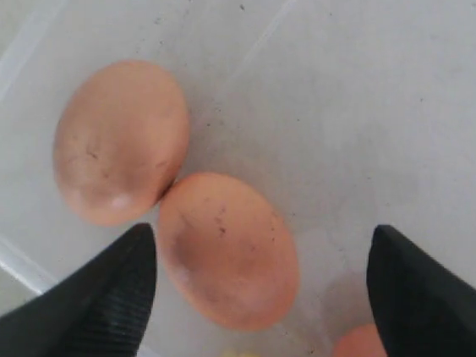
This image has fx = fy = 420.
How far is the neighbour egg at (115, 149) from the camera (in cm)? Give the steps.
Real size ~ 5.5 cm
Edges: (79, 215), (162, 68)
Size in the image = sqrt((162 - 79)**2 + (215 - 68)**2) = 169 px
Depth = focal length * real size / size in the image = 420 * 5.5 / 169 = 13.7 cm
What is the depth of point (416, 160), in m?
0.167
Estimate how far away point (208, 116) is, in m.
0.170
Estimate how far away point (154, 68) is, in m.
0.142
